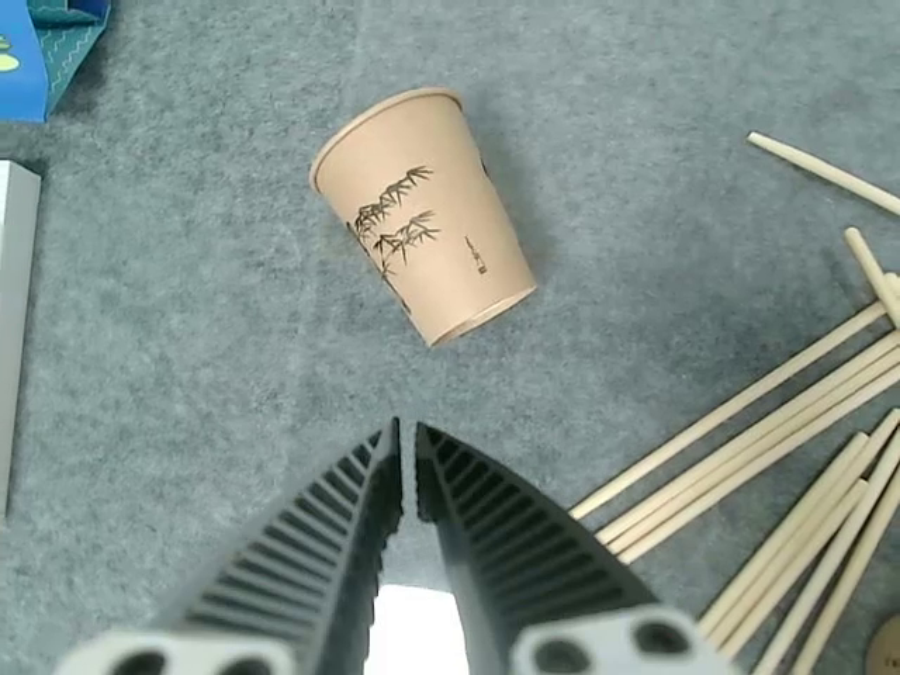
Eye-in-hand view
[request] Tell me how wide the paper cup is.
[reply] 0.058m.
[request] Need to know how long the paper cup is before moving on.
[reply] 0.107m.
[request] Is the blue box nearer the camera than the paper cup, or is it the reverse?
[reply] The paper cup.
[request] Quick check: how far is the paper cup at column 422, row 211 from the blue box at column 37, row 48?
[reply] 0.225m.
